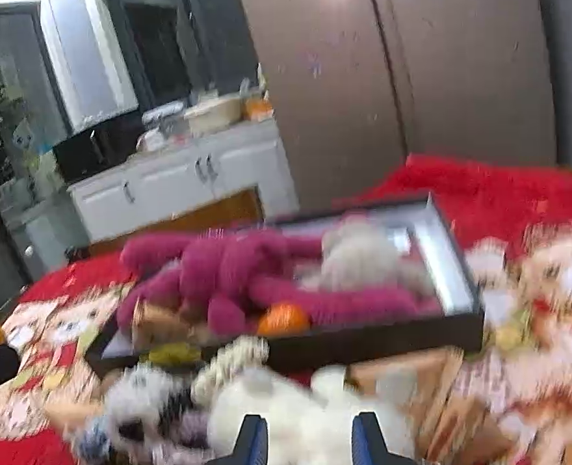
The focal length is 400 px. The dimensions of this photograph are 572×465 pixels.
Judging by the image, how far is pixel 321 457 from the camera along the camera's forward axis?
142 mm

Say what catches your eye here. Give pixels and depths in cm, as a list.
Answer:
- white plush toy [309, 452]: 14.9 cm

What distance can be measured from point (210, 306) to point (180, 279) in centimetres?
4.0

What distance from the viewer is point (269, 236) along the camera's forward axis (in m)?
0.340

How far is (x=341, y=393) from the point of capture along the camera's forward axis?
0.190 meters

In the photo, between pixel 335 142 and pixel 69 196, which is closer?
pixel 335 142

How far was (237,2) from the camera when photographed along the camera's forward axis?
1.905 meters

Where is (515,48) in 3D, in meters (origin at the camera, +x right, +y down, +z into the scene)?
(0.668, -0.605, 0.984)

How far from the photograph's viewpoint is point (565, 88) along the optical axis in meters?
0.986

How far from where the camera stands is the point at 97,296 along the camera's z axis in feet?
1.658

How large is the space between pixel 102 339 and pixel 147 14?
7.639ft

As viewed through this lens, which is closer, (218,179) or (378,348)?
(378,348)

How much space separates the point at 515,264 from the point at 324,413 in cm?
24.2

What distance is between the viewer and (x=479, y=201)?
436mm

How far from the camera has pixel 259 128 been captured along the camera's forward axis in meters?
1.724

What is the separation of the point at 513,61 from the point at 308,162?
0.749 meters

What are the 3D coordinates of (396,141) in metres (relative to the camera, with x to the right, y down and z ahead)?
(0.342, -0.299, 1.218)

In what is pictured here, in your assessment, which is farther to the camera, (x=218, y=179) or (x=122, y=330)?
(x=218, y=179)
